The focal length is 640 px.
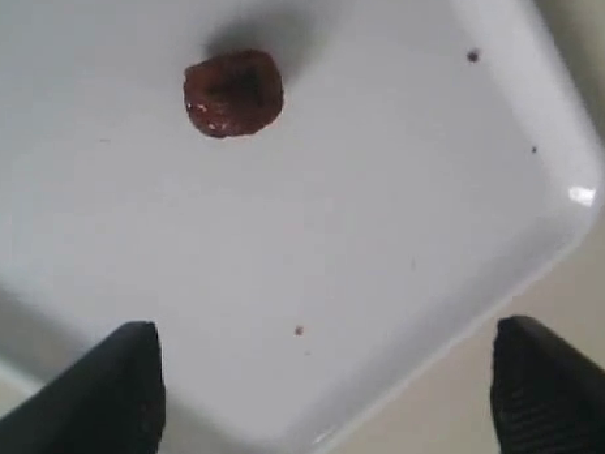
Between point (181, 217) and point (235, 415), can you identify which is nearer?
point (181, 217)

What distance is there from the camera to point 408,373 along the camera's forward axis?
259 millimetres

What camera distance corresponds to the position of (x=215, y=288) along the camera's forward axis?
0.217 metres

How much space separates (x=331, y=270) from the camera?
0.229 metres

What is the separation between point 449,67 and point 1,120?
0.132m

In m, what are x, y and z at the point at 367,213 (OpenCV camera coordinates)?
(0.022, -0.005, 0.221)

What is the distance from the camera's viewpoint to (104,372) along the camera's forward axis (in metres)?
0.097

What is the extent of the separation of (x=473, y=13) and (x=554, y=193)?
84 millimetres

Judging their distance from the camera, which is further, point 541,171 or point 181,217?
point 541,171

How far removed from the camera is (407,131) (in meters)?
0.210

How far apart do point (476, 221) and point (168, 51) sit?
5.07 inches

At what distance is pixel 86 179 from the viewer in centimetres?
18.5

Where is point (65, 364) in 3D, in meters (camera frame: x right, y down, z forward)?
(-0.075, 0.044, 0.212)

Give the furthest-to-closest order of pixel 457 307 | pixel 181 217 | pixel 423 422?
pixel 423 422
pixel 457 307
pixel 181 217

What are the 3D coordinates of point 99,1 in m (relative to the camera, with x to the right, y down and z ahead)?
(-0.051, -0.057, 0.163)

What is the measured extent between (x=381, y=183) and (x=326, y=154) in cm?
2.4

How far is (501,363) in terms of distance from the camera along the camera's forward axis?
0.116 meters

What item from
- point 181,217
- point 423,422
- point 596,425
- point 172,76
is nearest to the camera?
point 596,425

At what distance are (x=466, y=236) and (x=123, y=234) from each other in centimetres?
12.4

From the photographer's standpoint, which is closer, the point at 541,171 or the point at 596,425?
the point at 596,425

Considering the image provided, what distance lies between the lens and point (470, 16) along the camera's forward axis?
0.641 feet

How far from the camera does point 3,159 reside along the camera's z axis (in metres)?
0.175

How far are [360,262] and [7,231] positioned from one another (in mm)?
114
